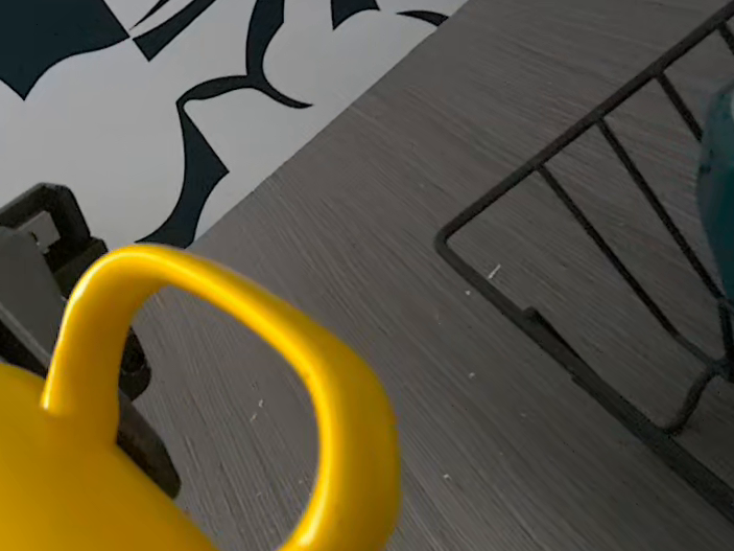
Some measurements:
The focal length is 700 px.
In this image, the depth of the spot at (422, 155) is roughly 57.0 centimeters.
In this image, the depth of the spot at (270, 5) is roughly 65.7 centimeters.
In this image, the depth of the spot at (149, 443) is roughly 13.1 centimeters.
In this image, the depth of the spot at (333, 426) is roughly 9.3 centimeters.
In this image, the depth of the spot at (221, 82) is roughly 66.5 centimeters.
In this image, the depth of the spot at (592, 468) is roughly 37.4 centimeters.
